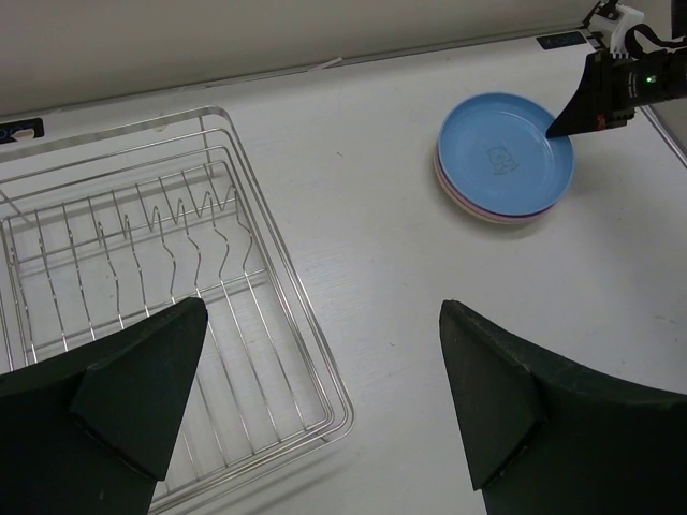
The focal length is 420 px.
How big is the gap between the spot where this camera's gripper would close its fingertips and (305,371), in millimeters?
377

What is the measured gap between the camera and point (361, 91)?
694mm

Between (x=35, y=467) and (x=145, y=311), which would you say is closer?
(x=35, y=467)

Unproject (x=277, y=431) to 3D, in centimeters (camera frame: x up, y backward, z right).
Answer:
(-19.3, -47.6, -6.6)

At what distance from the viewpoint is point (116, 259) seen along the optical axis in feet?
1.727

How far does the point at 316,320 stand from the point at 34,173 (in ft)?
1.389

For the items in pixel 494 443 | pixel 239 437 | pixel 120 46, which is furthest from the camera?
pixel 120 46

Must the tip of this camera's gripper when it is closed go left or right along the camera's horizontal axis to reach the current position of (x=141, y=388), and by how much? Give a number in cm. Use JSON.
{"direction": "left", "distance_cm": 4.3}

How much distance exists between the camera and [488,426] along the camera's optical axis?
100 millimetres

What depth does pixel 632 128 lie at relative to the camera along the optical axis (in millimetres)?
751

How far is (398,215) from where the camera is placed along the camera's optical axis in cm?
61.1

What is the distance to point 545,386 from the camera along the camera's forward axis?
0.073m

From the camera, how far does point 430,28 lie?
2.400 feet

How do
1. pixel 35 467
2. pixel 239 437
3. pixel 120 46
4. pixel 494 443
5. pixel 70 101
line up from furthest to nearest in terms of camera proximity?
pixel 70 101
pixel 120 46
pixel 239 437
pixel 494 443
pixel 35 467

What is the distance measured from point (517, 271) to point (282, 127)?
1.342ft

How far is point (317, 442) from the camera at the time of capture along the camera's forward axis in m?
0.479

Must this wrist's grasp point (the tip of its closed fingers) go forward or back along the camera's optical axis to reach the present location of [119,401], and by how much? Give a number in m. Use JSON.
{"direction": "back", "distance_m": 0.056}

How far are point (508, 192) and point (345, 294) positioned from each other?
29.4 centimetres

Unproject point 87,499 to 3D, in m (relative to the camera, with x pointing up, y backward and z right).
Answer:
(-0.048, -0.084, -0.050)

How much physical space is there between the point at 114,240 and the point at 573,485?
22.50 inches

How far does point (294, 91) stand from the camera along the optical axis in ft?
2.213

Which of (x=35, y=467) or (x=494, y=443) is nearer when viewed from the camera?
(x=35, y=467)

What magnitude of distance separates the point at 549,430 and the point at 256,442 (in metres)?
0.452

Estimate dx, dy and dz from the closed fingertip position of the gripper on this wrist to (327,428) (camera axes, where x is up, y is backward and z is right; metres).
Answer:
(-0.176, -0.337, -0.003)

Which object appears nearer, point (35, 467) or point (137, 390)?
point (35, 467)

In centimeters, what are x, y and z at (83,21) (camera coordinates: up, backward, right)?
(29.9, -52.0, -31.5)

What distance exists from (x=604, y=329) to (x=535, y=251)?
0.467 feet
